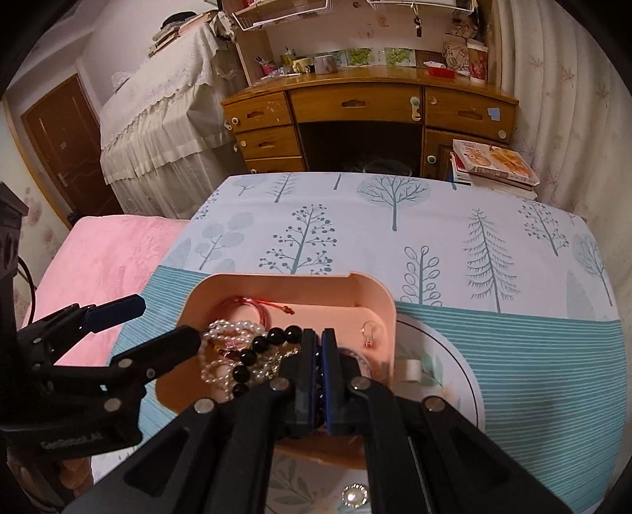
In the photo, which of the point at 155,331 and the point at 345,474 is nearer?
the point at 345,474

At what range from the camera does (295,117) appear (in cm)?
82.9

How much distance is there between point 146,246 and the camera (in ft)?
1.891

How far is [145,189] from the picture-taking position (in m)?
1.314

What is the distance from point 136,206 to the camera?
5.115 ft

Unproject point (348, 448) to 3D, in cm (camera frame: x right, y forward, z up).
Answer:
(2.2, 13.7, -12.4)

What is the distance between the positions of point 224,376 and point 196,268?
0.523 ft

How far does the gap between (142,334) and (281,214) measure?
24.6 centimetres

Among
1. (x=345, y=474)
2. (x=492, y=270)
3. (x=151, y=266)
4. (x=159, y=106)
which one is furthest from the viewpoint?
(x=159, y=106)

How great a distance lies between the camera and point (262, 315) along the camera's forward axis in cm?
21.8

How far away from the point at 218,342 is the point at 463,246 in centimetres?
26.8

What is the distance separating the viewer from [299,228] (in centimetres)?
29.0

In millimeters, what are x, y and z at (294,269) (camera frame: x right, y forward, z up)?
(-24, 253, 3)

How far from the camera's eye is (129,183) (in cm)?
135.2

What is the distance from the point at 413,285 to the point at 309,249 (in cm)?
11.8

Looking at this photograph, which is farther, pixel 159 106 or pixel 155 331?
pixel 159 106

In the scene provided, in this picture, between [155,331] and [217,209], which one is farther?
[217,209]

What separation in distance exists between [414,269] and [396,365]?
107mm

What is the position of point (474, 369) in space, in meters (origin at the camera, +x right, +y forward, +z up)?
(0.129, 0.155, -0.079)

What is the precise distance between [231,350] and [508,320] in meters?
0.256

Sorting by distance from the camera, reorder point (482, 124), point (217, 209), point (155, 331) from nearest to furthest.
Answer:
point (155, 331), point (217, 209), point (482, 124)

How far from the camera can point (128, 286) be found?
0.496 meters

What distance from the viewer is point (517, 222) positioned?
22.9cm
